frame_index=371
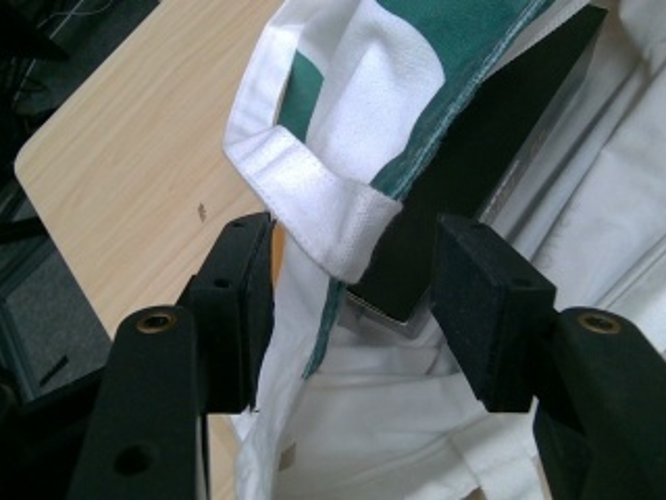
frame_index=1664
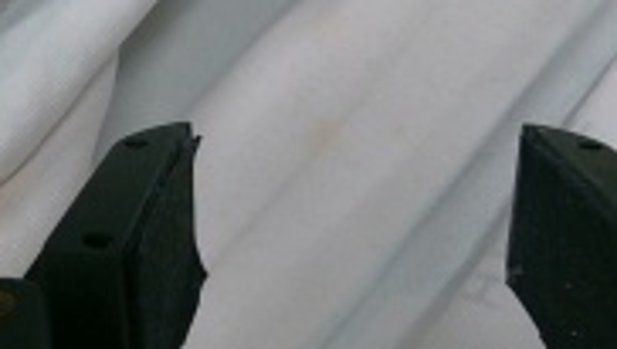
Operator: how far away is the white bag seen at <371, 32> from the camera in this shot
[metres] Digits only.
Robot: 0.204
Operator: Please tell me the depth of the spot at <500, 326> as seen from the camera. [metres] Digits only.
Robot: 0.141
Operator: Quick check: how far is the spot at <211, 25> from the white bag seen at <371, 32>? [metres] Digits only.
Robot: 0.046
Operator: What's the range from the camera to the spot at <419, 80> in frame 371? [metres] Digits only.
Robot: 0.157
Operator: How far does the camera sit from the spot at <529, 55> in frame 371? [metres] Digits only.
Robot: 0.227
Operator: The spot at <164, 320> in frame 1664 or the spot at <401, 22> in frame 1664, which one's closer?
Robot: spot at <164, 320> in frame 1664
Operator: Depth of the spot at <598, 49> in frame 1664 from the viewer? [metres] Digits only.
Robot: 0.183
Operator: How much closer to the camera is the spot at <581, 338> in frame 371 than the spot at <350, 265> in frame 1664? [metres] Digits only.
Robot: 0.114
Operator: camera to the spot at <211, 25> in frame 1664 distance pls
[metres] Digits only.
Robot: 0.213
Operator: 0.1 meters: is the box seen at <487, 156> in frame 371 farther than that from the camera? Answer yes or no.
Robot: yes
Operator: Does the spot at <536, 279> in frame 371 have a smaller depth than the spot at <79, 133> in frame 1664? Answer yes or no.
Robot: yes
